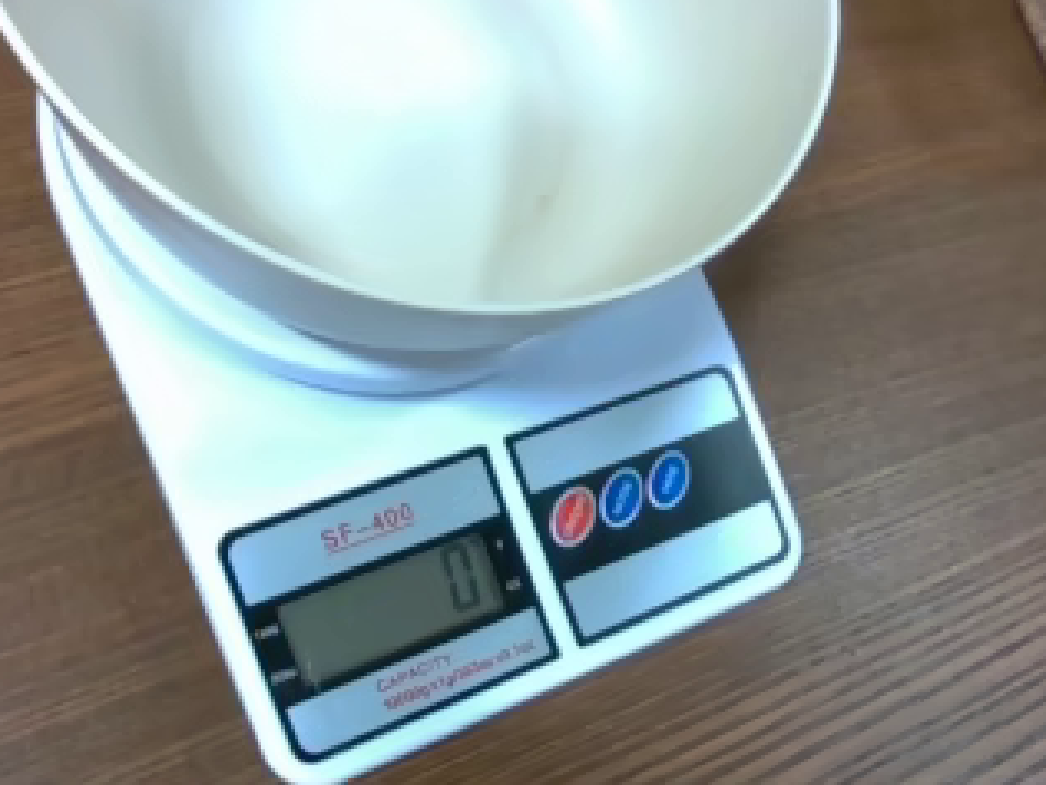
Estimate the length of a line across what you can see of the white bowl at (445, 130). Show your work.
Actual span ≈ 13.2 cm
Edges: (81, 140), (812, 140)
Span in pixels = 812 - 81 = 731 px
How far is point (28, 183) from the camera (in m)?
0.26
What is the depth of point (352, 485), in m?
0.25
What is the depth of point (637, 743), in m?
0.28
